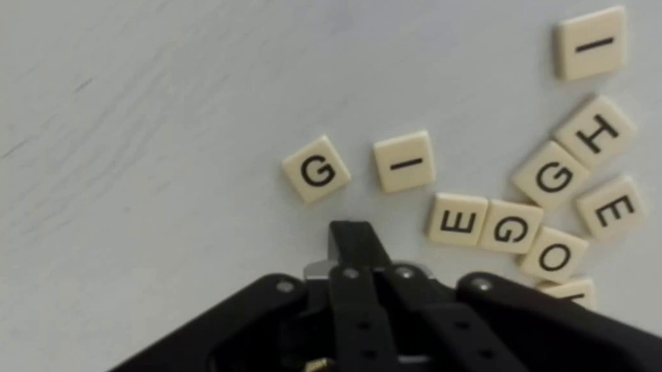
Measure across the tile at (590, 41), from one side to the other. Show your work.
Real size ≈ 1.9 cm
Edges: (585, 15), (598, 73)
Size in the image = sqrt((598 - 585)^2 + (73 - 15)^2) = 59 px
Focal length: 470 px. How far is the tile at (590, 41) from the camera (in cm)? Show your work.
Distance = focal length * real size / size in the image = 470 * 1.9 / 59 = 15.1 cm
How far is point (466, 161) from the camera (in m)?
0.163
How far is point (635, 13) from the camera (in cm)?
14.3
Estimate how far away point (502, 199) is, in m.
0.168
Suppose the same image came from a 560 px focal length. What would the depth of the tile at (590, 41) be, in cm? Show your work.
Distance = focal length * real size / size in the image = 560 * 1.9 / 59 = 18.0 cm
